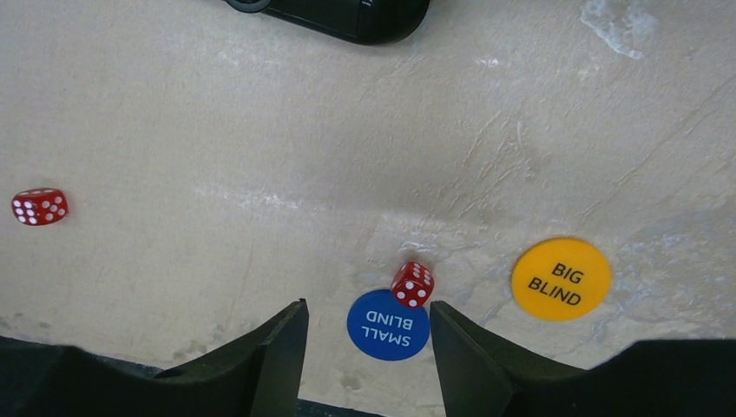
1. Along the approach axis only, how far from the fingertips to the red die at (39,203)?
a) 39 millimeters
b) 78 millimeters
c) 20 millimeters
b
2. Sideways adjustment for the red die at (39,203)?
a) right 186 millimeters
b) left 186 millimeters
b
